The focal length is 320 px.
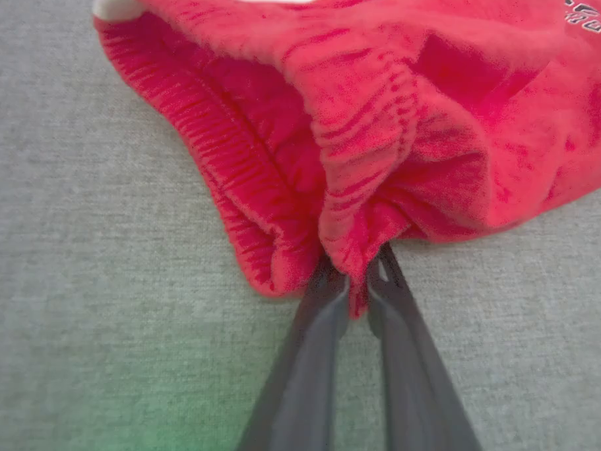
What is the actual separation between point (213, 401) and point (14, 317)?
53mm

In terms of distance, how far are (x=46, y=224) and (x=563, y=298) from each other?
0.508 ft

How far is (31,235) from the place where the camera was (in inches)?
3.70

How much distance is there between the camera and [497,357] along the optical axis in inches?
3.39

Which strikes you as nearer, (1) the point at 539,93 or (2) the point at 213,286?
(2) the point at 213,286

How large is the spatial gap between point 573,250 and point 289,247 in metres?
0.097

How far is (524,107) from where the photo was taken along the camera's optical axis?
0.109m

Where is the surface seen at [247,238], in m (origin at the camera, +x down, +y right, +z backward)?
(0.003, -0.015, -0.096)

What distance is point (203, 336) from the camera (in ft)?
0.283

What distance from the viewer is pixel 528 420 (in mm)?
81

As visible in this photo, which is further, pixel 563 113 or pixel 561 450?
pixel 563 113

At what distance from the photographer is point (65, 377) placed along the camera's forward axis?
82 millimetres

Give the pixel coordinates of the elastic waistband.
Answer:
(346, 210)

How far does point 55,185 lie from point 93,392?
0.058 metres

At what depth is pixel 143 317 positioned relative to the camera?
87 mm

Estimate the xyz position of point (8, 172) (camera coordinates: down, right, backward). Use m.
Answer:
(-0.015, -0.084, -0.101)

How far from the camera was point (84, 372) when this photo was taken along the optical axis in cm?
8.3
